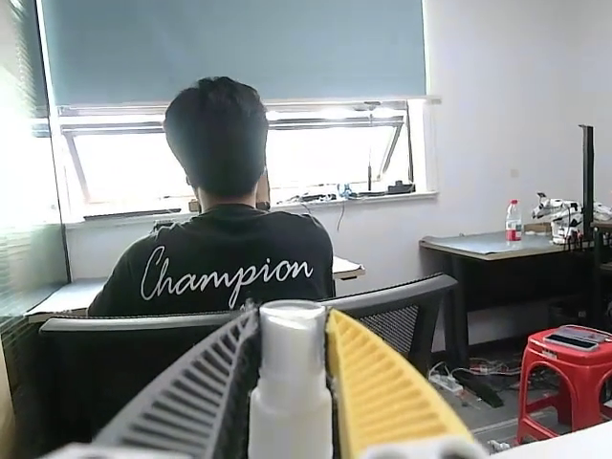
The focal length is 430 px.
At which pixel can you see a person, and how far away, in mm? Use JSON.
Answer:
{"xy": [225, 249], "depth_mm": 734}

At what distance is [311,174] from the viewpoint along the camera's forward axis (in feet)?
6.685

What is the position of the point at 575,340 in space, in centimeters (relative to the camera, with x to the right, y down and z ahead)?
(85.1, 34.7, 137.1)

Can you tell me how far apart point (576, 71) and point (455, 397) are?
1705mm

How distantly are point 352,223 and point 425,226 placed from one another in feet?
1.188

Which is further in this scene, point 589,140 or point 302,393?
point 589,140

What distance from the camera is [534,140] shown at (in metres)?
2.150

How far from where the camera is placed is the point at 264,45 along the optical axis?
180.7 cm

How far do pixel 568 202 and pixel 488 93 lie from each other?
675mm

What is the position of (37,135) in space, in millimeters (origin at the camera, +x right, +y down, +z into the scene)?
(-984, -352, 1585)

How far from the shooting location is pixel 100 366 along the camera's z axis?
1.499ft

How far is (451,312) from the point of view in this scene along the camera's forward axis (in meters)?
1.985

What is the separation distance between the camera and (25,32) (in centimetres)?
154.2

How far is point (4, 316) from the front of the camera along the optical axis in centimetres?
118.2

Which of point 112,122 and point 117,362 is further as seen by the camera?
point 112,122

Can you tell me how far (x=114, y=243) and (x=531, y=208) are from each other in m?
1.957

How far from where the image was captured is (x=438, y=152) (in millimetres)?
2048

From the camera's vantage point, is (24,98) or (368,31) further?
(368,31)
